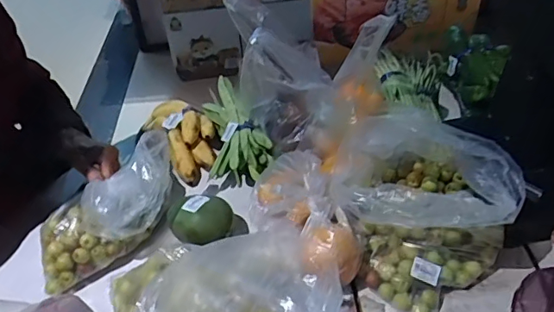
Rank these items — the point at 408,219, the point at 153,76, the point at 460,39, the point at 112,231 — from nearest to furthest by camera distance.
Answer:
the point at 408,219 → the point at 112,231 → the point at 460,39 → the point at 153,76

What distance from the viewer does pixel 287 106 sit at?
926mm

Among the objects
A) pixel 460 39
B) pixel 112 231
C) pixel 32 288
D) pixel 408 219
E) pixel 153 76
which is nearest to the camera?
pixel 408 219

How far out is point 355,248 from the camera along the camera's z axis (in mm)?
703

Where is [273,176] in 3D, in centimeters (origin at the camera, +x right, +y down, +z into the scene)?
(-0.5, 3.2, 79.3)

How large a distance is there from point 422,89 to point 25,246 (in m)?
0.808

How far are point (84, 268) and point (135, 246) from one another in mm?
89

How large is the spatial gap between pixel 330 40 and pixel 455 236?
2184mm

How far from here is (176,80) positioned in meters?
2.824

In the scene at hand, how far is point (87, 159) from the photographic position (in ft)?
2.578

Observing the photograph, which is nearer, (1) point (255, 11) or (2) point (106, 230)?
(2) point (106, 230)

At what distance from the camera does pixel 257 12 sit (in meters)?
0.933

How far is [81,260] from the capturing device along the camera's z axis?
76.1cm

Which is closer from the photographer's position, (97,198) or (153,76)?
(97,198)

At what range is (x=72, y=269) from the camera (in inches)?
29.82

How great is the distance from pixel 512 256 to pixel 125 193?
57.8 cm

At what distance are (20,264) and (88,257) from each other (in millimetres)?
162

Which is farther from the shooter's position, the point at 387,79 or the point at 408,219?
the point at 387,79

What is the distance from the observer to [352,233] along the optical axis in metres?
0.711

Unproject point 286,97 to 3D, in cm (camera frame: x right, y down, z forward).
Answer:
(1.6, -10.5, 90.3)

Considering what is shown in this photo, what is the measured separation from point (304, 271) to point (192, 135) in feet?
1.424

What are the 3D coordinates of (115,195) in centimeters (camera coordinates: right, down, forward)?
(-24.5, 5.9, 75.5)

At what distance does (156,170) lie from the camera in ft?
2.494
